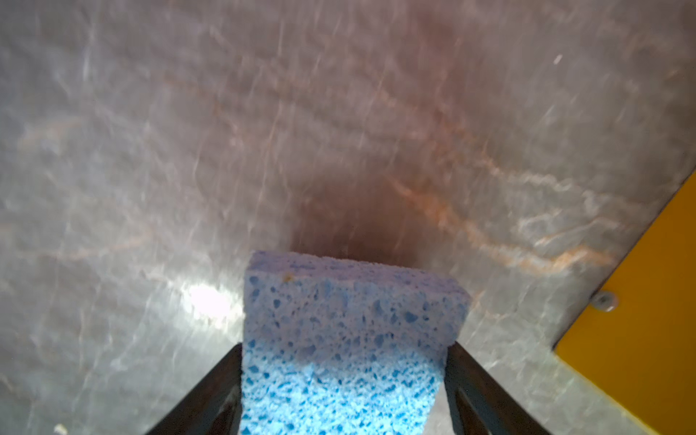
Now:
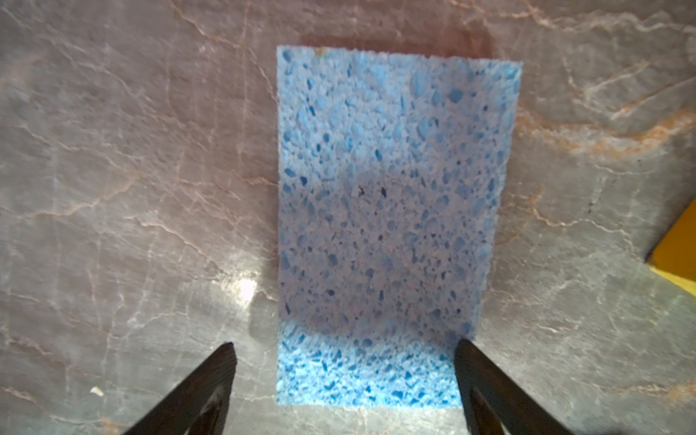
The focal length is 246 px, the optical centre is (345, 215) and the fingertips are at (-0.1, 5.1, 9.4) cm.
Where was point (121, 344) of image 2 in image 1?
[99, 384]
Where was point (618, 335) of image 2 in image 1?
[530, 405]
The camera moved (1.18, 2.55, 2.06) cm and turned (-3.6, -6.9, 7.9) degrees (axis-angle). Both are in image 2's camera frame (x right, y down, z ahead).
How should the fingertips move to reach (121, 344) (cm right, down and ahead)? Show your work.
In image 1: (99, 384)
Lens distortion: small
With the camera's turn undone = (99, 384) rotated by (3.6, 6.9, -7.9) degrees = (180, 373)
Parallax in x = 180 - 121 = 59 px
Pixels from centre = 180 - 345 = -165 px
Depth = (focal length * move right - pixels from centre * move ahead) / parallax = (246 * 1.18 - (-165) * 2.06) / 59 = (290.28 - (-339.9)) / 59 = 630.18 / 59 = 10.7 cm
Right of the camera ≈ -9.8 cm
Down from the camera ≈ 5.3 cm
Offset = (right, down, depth) - fingertips = (-9.8, 5.3, 10.7) - (-0.1, 5.1, 9.4) = (-9.7, 0.2, 1.3) cm
Between the fingers? no
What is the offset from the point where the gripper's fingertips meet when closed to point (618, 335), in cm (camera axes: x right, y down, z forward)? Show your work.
In image 1: (530, 405)
Lens distortion: small, but non-square pixels can throw off triangulation
Estimated depth ≈ 10.7 cm
Right of the camera ≈ 12.0 cm
Down from the camera ≈ 4.9 cm
Offset = (right, down, depth) - fingertips = (12.0, 4.9, 10.7) - (-0.1, 5.1, 9.4) = (12.1, -0.2, 1.3) cm
Between the fingers? no
